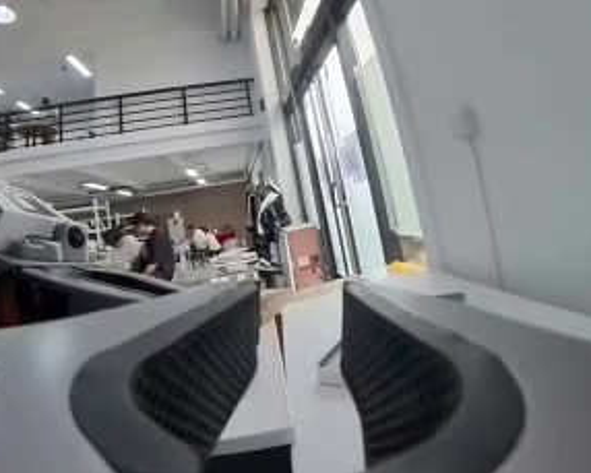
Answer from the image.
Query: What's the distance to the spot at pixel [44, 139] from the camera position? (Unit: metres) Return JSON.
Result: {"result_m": 4.483}
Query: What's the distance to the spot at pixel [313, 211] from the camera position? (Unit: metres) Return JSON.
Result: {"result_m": 4.063}
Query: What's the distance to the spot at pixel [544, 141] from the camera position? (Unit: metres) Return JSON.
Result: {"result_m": 0.647}
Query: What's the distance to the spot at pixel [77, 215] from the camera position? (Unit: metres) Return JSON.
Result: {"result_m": 4.920}
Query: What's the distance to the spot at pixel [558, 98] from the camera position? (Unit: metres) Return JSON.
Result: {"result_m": 0.562}
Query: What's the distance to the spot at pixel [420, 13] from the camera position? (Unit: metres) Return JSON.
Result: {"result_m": 0.893}
